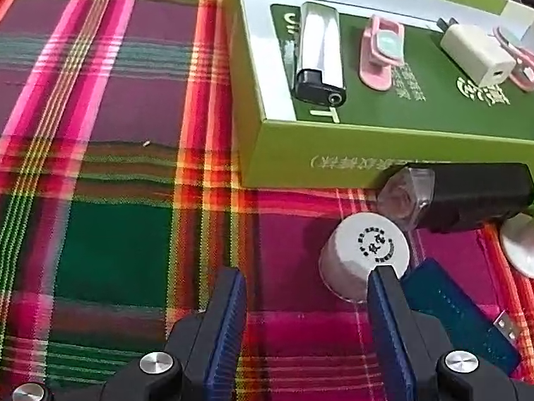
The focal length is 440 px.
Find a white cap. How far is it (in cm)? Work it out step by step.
Location: (365, 252)
Edges: (324, 282), (399, 227)
Span in pixels = sqrt((399 - 324)^2 + (282 - 227)^2) = 93 px
Actual span ≈ 3.1 cm
Depth = focal length * actual span / span in pixels = 440 * 3.1 / 93 = 14.7 cm
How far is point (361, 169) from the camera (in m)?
0.161
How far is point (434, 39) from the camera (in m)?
0.270
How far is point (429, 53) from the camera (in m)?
0.255
